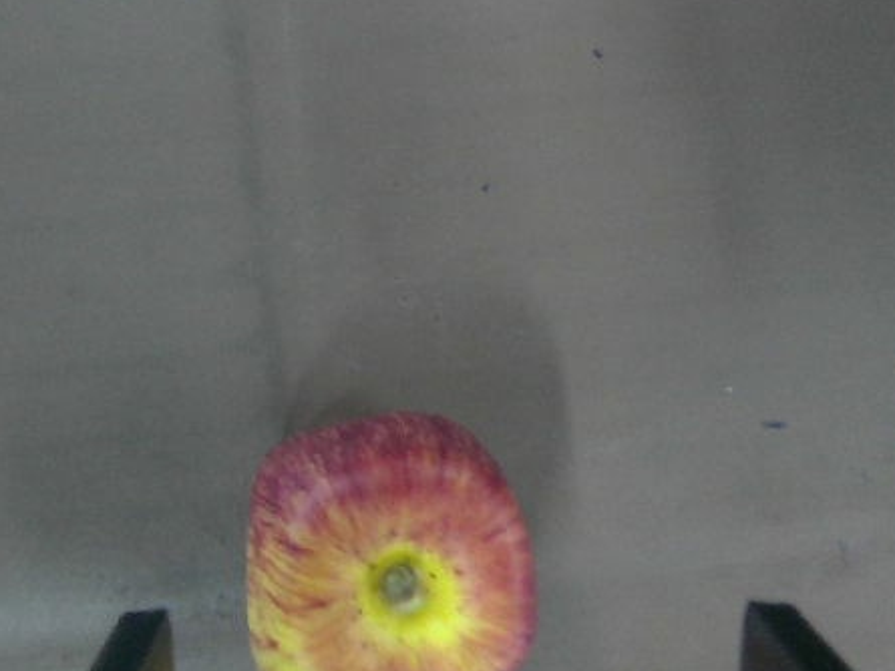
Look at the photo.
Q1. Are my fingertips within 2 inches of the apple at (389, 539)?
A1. Yes.

